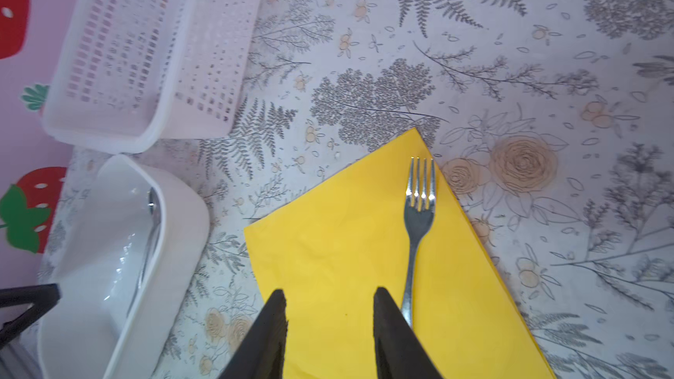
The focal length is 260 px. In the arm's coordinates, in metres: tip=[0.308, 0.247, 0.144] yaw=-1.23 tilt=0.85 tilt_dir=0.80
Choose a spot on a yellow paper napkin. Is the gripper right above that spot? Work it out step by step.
Yellow paper napkin: at (348, 252)
Going straight down, the gripper lands at: (401, 266)
Gap right in the picture ~ -0.044 m
Gap up in the picture ~ 0.009 m
Picture right, in the arm's axes = (cos(yaw), sin(yaw)) = (cos(-1.23), sin(-1.23)) = (0.334, -0.942)
Picture up, in the arm's axes = (-sin(yaw), cos(yaw)) = (0.942, 0.334)
Move = gap right * picture right + gap up * picture up = -0.044 * (0.334, -0.942) + 0.009 * (0.942, 0.334) = (-0.006, 0.044) m
Target = tip + move = (0.308, 0.247) + (-0.006, 0.044) = (0.302, 0.291) m
Distance to move = sqrt((-0.006)**2 + 0.044**2) = 0.044 m
Lined up (within 0.02 m)? 0.044 >= 0.02, so no
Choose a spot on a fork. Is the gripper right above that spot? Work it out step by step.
Fork: at (418, 219)
Going straight down, the gripper lands at: (401, 266)
Gap right in the picture ~ 0.016 m
Gap up in the picture ~ 0.033 m
Picture right, in the arm's axes = (cos(yaw), sin(yaw)) = (cos(-1.23), sin(-1.23)) = (0.334, -0.942)
Picture up, in the arm's axes = (-sin(yaw), cos(yaw)) = (0.942, 0.334)
Move = gap right * picture right + gap up * picture up = 0.016 * (0.334, -0.942) + 0.033 * (0.942, 0.334) = (0.036, -0.004) m
Target = tip + move = (0.308, 0.247) + (0.036, -0.004) = (0.344, 0.243) m
Distance to move = sqrt(0.036**2 + (-0.004)**2) = 0.036 m
Lined up (within 0.02 m)? 0.036 >= 0.02, so no
